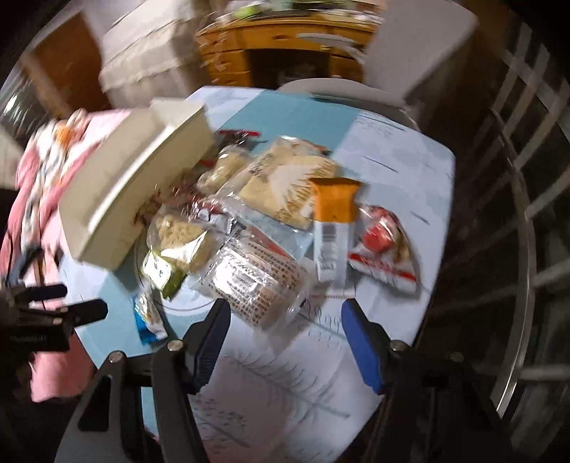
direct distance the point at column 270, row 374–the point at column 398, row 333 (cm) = 15.3
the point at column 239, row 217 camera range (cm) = 24.6
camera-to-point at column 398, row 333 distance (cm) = 21.3
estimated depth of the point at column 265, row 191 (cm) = 24.7
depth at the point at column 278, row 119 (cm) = 35.9
